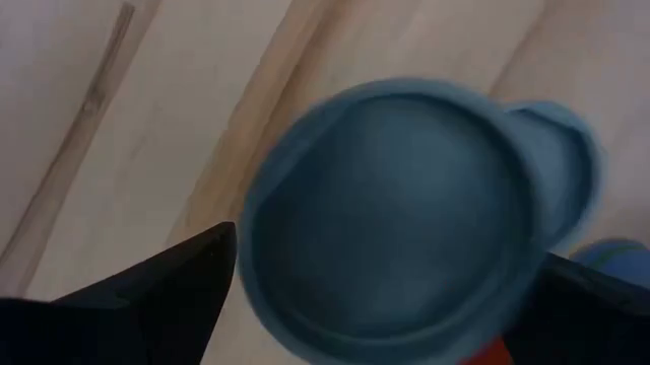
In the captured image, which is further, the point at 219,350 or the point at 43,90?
the point at 219,350

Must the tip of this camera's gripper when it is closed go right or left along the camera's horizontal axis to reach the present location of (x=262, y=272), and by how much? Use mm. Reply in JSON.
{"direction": "left", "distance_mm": 27}

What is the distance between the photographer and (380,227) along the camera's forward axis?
0.082 meters

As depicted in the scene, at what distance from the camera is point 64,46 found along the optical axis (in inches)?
4.95

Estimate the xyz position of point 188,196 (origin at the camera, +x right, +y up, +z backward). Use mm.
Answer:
(-61, -4, -144)

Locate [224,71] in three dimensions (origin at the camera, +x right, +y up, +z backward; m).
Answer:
(-0.042, 0.047, -0.135)

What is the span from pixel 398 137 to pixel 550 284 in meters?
0.047

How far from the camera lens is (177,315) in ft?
0.232

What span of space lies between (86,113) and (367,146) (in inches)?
4.74

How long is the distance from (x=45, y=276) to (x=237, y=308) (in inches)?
3.32

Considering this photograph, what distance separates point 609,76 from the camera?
0.513ft

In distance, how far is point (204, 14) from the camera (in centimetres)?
13.0

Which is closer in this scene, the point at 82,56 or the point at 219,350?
the point at 82,56

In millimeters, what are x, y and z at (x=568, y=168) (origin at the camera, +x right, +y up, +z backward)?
(106, 8, -143)

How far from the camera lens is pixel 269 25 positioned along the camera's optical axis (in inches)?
5.26

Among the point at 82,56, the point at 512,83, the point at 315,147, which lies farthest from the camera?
the point at 512,83

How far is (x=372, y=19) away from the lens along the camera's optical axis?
0.138m

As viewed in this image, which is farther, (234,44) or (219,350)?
(219,350)

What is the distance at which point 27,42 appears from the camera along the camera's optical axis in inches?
4.89

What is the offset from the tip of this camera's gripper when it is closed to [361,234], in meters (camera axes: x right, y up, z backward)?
(-0.002, 0.007, 0.027)

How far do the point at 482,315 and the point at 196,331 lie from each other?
7.1 centimetres

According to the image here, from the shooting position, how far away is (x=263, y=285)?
0.270 ft

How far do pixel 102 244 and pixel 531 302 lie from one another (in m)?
0.162

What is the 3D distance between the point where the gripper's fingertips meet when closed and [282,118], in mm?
65

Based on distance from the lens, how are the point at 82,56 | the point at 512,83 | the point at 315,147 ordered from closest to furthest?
the point at 315,147 → the point at 82,56 → the point at 512,83

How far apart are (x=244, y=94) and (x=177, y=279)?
0.294 ft

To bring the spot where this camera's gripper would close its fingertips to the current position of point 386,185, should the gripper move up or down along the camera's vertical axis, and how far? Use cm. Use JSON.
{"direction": "up", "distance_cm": 1.9}
